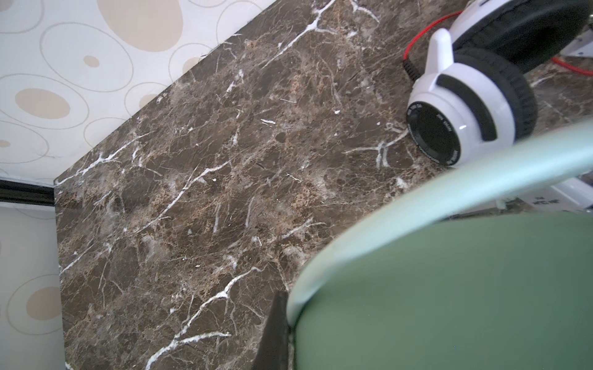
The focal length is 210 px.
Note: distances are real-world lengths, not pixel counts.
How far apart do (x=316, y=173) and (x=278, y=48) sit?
0.211 meters

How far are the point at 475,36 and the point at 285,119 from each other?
21.5 cm

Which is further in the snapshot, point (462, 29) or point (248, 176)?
point (248, 176)

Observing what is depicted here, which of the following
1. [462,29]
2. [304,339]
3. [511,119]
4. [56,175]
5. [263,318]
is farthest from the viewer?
[56,175]

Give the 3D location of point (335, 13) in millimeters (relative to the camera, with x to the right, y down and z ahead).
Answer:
(64, -249, 321)

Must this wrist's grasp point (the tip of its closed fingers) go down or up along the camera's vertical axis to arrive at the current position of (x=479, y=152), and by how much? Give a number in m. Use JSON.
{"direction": "up", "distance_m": 0.076}

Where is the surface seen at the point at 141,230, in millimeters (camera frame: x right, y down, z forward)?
(-256, 71, 348)

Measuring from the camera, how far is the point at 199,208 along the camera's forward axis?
322mm

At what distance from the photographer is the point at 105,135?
430 mm

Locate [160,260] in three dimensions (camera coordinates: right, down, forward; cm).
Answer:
(-20.9, 11.0, 32.5)

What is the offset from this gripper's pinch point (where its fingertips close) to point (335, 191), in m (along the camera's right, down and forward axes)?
(0.053, -0.044, 0.172)

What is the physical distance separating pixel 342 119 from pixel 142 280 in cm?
38.0

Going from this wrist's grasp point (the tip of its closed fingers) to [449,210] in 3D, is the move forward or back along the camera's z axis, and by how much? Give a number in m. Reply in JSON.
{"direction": "back", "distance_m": 0.033}

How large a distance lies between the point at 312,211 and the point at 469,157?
165mm

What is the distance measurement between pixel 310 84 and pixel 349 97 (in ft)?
0.205

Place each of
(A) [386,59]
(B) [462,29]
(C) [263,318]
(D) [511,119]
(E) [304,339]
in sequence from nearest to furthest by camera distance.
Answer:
(E) [304,339], (D) [511,119], (B) [462,29], (C) [263,318], (A) [386,59]

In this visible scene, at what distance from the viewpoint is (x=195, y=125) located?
0.360 meters

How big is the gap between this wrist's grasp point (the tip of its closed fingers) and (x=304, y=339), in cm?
2.2

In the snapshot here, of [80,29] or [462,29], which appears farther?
[80,29]

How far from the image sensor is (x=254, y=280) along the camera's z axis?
27.3cm

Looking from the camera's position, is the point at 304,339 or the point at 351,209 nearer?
the point at 304,339

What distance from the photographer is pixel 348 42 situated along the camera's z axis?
303mm

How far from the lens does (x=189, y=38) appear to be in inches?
14.24

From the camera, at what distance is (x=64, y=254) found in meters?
0.393

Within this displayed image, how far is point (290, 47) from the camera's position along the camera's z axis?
333mm

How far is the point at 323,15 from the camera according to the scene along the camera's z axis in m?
0.327

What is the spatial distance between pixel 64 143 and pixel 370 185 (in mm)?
572
